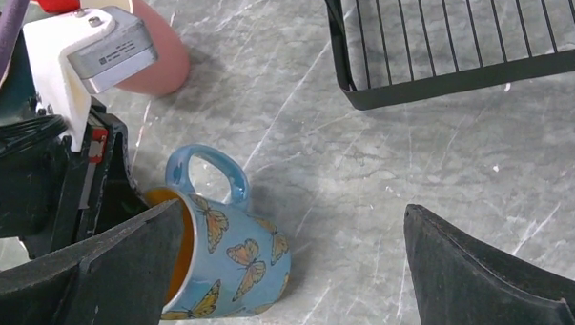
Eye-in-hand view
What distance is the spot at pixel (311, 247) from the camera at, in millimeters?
I'd estimate 360 millimeters.
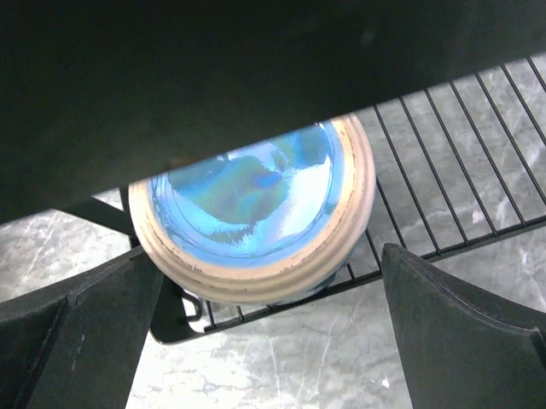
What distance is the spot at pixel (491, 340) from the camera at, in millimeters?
I'd estimate 67 millimeters.
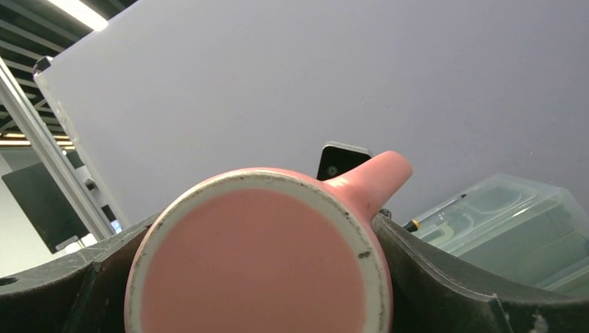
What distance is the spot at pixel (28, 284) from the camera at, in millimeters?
I'd estimate 70 millimeters.
